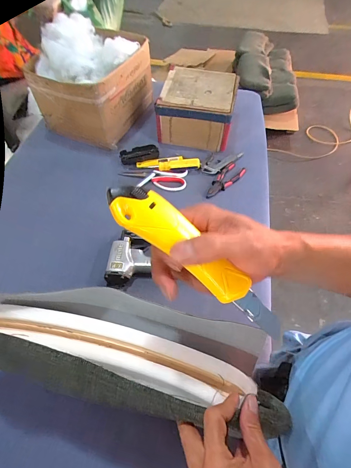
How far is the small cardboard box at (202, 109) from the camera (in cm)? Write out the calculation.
Edges: (200, 69), (187, 147)
True span across the view ≈ 24.0 cm
Span in pixels = √((200 - 187)² + (147 - 69)²) = 79 px
Focal length ≈ 270 px
Distance from the camera = focal length · true span / span in pixels = 270 · 24.0 / 79 = 82.0 cm
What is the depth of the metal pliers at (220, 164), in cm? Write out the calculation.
Edges: (208, 174), (242, 152)
True span across the view ≈ 11.9 cm
Span in pixels = √((242 - 208)² + (174 - 152)²) = 40 px
Distance from the camera = focal length · true span / span in pixels = 270 · 11.9 / 40 = 80.3 cm
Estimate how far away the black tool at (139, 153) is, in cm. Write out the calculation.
Edges: (120, 159), (158, 150)
True span across the view ≈ 11.5 cm
Span in pixels = √((158 - 120)² + (159 - 150)²) = 39 px
Distance from the camera = focal length · true span / span in pixels = 270 · 11.5 / 39 = 79.6 cm
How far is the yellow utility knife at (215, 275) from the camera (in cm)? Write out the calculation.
Edges: (107, 191), (279, 322)
True span across the view ≈ 17.6 cm
Span in pixels = √((279 - 107)² + (322 - 191)²) = 216 px
Distance from the camera = focal length · true span / span in pixels = 270 · 17.6 / 216 = 22.0 cm
